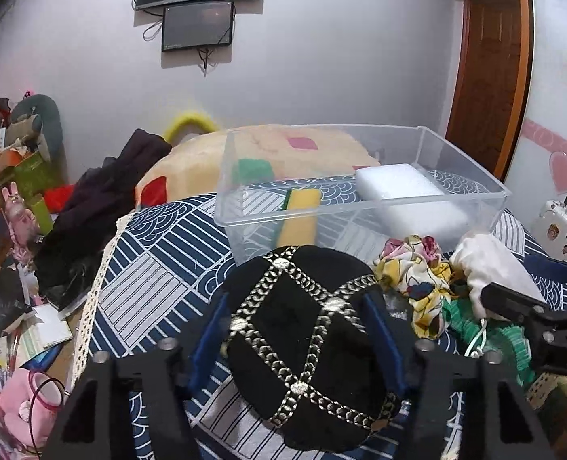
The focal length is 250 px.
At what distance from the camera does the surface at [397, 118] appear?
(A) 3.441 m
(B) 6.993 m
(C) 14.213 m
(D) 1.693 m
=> D
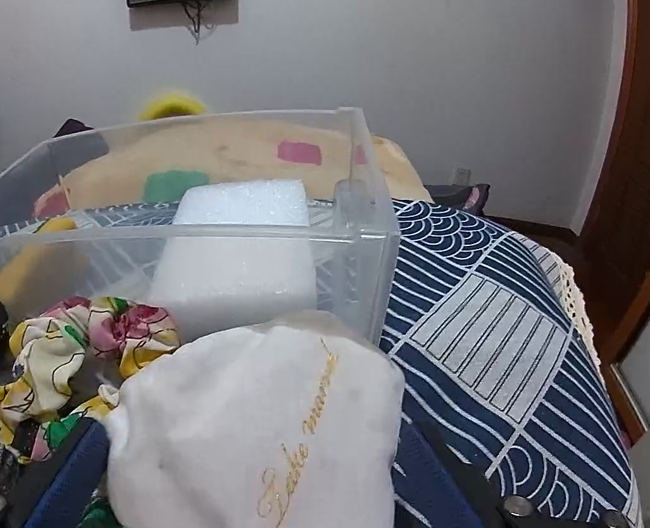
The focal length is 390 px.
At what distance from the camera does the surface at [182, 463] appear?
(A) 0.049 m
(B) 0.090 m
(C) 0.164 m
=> B
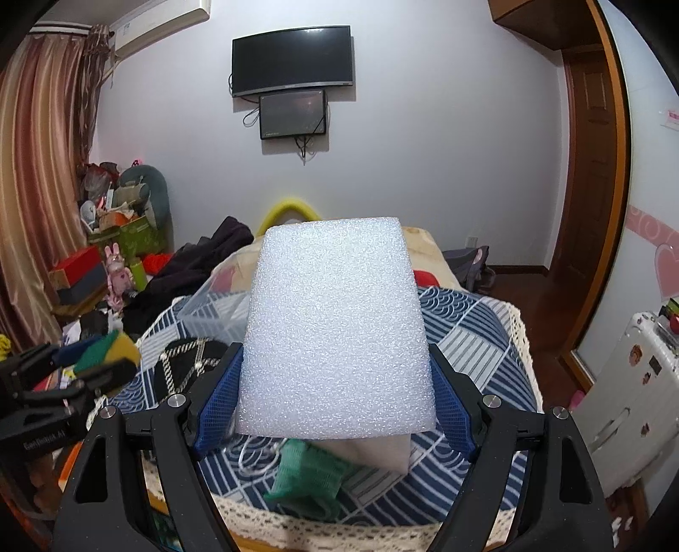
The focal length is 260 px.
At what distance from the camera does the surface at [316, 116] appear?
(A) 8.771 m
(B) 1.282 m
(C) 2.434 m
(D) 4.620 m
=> B
